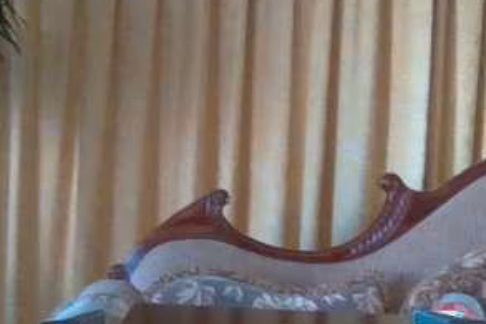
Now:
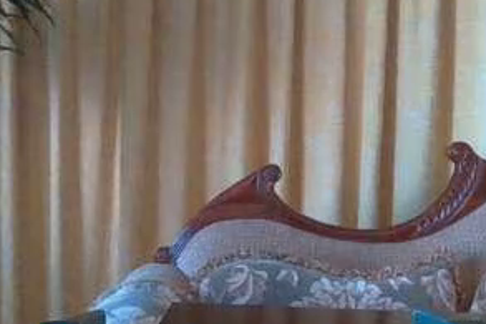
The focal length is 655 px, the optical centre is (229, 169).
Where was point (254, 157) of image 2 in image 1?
[204, 181]
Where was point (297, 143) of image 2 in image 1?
[245, 170]
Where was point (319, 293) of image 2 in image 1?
[261, 307]
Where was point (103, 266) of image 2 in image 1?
[57, 282]
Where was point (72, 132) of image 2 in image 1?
[31, 154]
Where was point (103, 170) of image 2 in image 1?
[60, 191]
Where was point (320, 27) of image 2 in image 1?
[269, 64]
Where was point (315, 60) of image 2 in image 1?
[264, 94]
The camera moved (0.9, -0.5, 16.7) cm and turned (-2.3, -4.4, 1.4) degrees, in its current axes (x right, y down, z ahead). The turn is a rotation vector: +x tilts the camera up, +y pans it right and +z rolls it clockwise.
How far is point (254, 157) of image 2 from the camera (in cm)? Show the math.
Same point in image 1: (204, 181)
Lens distortion: small
Without the rotation = (204, 181) rotated by (2.3, 4.4, -1.4) degrees = (254, 155)
Shift in y = 155 − 157 = -2 px, too small to triangulate
Estimated depth ≈ 247.2 cm
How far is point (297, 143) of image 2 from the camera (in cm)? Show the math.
Same point in image 1: (245, 170)
Lens distortion: small
Without the rotation = (245, 170) rotated by (2.3, 4.4, -1.4) degrees = (295, 143)
Shift in x = 295 − 297 = -2 px, too small to triangulate
Estimated depth ≈ 248.5 cm
